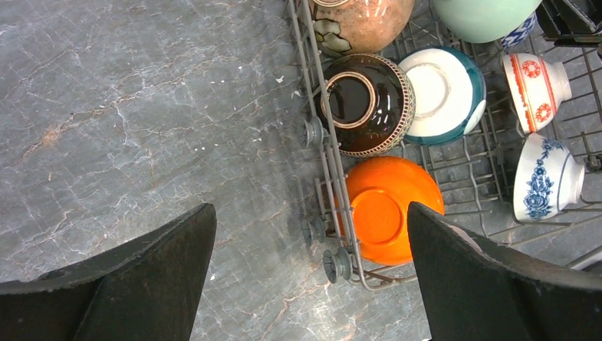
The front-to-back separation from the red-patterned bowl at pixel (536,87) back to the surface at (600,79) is 6.9 in.
